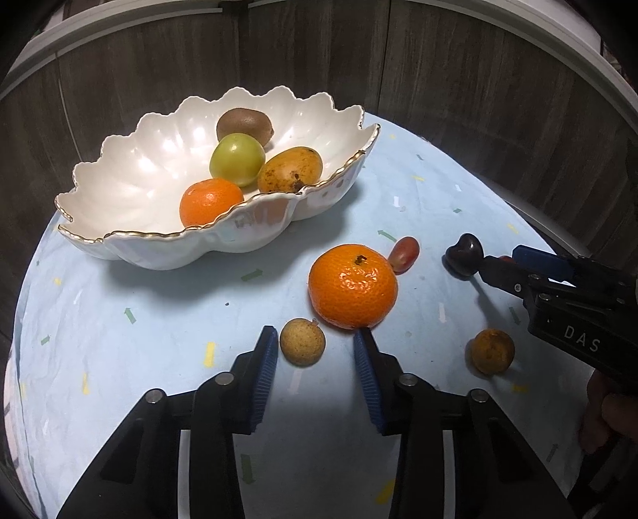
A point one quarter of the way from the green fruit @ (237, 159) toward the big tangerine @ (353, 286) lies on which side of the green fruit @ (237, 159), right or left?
right
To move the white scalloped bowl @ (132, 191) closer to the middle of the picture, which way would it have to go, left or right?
right
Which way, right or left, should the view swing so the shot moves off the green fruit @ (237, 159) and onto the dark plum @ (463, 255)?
right
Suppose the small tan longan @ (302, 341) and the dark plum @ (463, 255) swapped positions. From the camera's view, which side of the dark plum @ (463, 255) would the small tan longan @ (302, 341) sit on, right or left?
right
